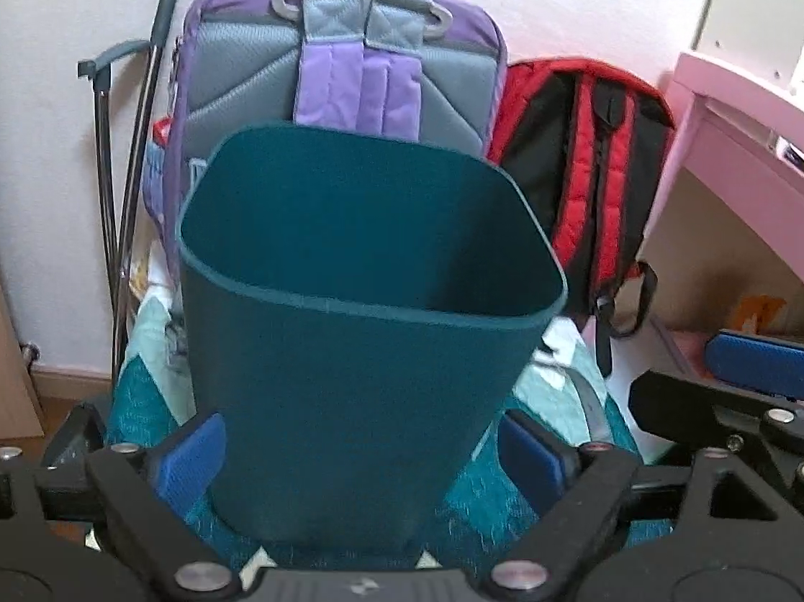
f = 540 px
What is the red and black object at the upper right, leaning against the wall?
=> It is a backpack.
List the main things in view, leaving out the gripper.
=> Teal bin, two backpacks, patterned cloth, pink desk
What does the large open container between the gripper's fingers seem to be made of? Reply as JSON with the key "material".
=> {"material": "plastic"}
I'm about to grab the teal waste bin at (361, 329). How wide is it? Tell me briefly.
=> 17.5 cm, roughly.
